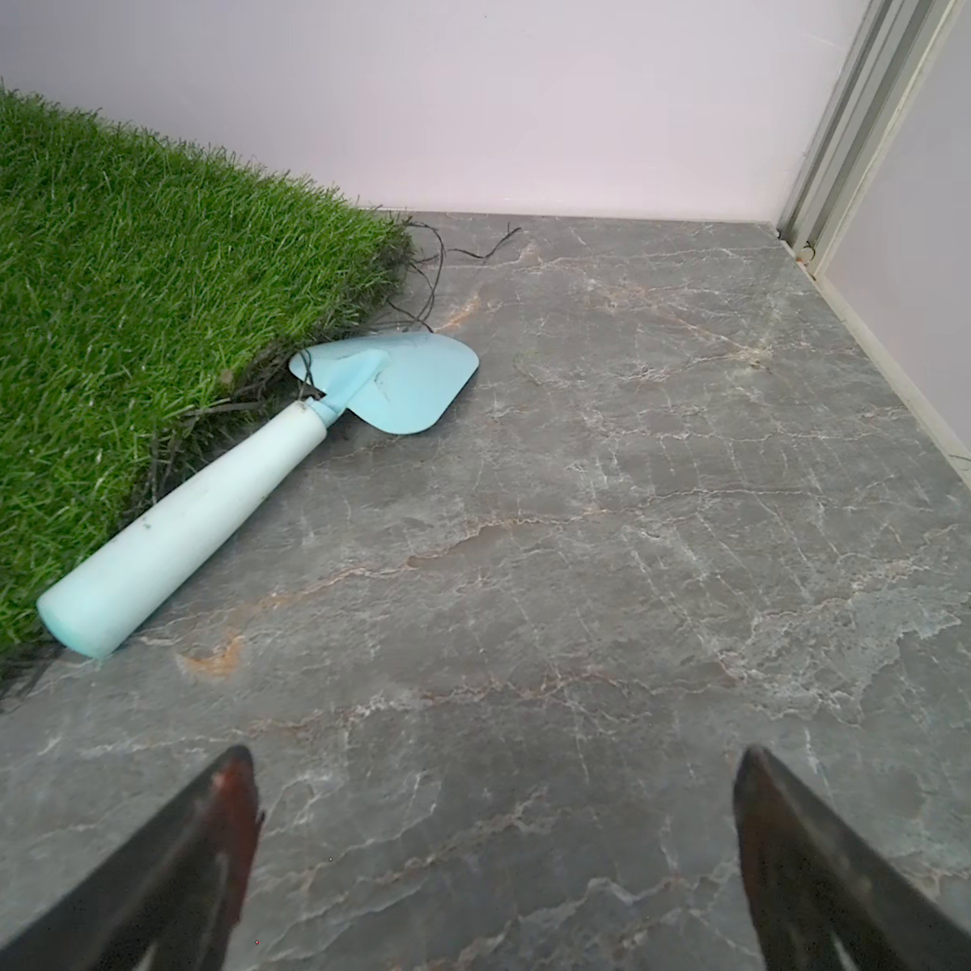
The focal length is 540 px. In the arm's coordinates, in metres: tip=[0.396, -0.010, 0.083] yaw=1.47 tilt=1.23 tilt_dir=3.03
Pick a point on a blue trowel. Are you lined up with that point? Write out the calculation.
Blue trowel: at (230, 480)
Where the gripper would land if lowered vertically: (481, 870)
Error right in the image ≈ -0.091 m
Error up in the image ≈ 0.101 m
Image right, in the arm's axes = (cos(yaw), sin(yaw)) = (cos(1.47), sin(1.47)) = (0.101, 0.995)
Image up, in the arm's axes = (-sin(yaw), cos(yaw)) = (-0.995, 0.101)
Move = error right × image right + error up × image up = -0.091 × (0.101, 0.995) + 0.101 × (-0.995, 0.101) = (-0.110, -0.080) m
Target = tip + move = (0.396, -0.010) + (-0.110, -0.080) = (0.286, -0.090) m
Length of the move = √((-0.110)² + (-0.080)²) = 0.136 m
Lined up (within 0.02 m)? 0.136 ≥ 0.02, so no
